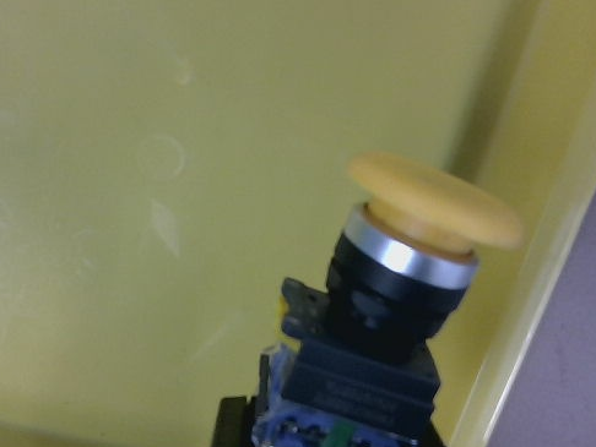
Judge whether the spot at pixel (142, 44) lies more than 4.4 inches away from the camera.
yes
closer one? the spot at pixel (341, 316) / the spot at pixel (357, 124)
the spot at pixel (341, 316)
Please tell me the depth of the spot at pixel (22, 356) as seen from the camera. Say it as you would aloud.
eight inches
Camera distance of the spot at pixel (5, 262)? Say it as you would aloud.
eight inches
